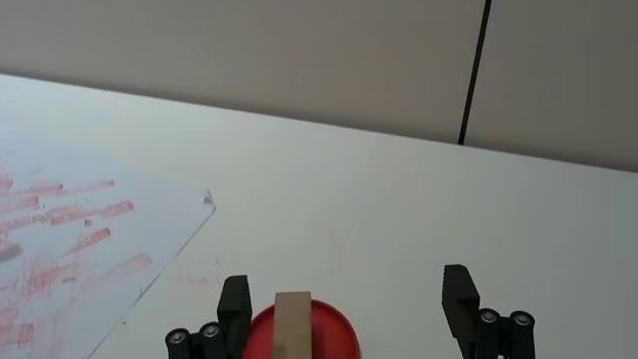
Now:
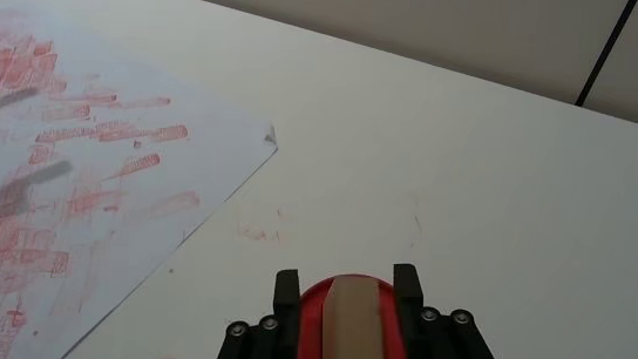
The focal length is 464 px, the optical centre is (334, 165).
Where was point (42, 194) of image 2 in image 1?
[0, 278]
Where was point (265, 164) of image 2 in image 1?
[206, 223]
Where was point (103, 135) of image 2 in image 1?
[54, 219]
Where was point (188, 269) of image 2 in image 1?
[147, 318]
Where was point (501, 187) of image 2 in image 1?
[403, 211]
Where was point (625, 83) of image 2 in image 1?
[486, 119]
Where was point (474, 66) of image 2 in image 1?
[372, 121]
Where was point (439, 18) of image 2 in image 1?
[337, 87]
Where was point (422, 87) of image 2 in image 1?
[332, 143]
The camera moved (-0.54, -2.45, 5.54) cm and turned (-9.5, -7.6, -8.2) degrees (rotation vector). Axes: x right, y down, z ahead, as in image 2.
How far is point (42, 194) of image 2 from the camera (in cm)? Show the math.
Same point in image 1: (0, 278)
Lens distortion: small
With the camera's turn undone = (0, 278) rotated by (9.5, 7.6, 8.2) degrees = (84, 154)
Disparity in x = 84 - 42 = 42 px
Pixels from centre = 84 - 334 = -250 px
Depth = (focal length * move right - pixels from centre * move ahead) / disparity = (464 * (-0.54) - (-250) * 5.54) / 42 = (-250.56 - (-1385)) / 42 = 1134.44 / 42 = 27.0 cm
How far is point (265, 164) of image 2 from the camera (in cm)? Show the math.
Same point in image 1: (206, 223)
Lens distortion: small
With the camera's turn undone = (206, 223) rotated by (9.5, 7.6, 8.2) degrees = (269, 131)
Disparity in y = 131 - 164 = -33 px
Pixels from centre = 131 - 165 = -34 px
Depth = (focal length * move down - pixels from centre * move ahead) / disparity = (464 * (-2.45) - (-34) * 5.54) / (-33) = (-1136.8 - (-188.36)) / (-33) = -948.44 / (-33) = 28.7 cm
